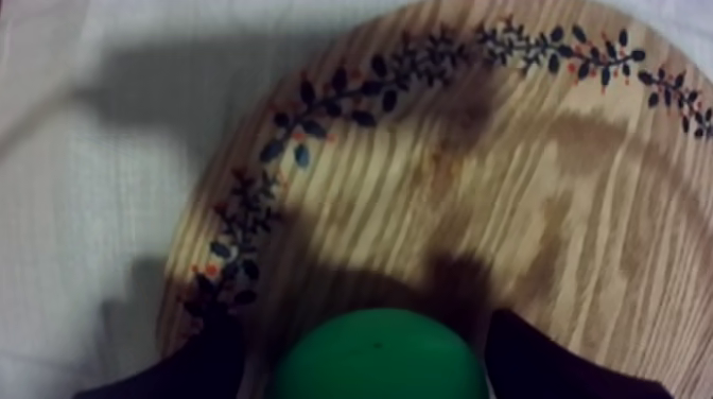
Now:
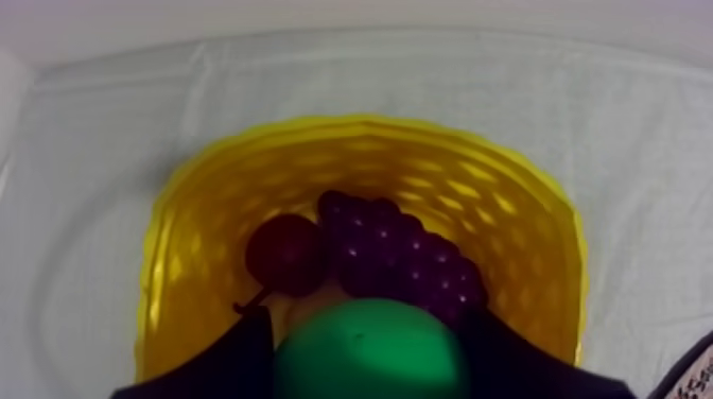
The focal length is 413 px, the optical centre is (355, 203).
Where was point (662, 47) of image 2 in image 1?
out of view
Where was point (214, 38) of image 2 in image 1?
out of view
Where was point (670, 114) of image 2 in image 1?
out of view
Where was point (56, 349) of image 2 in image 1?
out of view
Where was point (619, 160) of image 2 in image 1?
out of view
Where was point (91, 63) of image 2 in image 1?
out of view
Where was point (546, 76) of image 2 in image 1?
out of view
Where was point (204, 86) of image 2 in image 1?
out of view
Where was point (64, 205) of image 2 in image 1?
out of view
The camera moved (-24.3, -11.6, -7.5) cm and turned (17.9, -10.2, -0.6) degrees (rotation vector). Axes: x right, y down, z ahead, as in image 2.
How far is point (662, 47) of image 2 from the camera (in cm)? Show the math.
Match in image 1: out of view, so can't triangulate
Depth ≈ 28.0 cm
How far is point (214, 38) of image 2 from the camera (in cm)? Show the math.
Match in image 1: out of view, so can't triangulate
Depth ≈ 32.6 cm
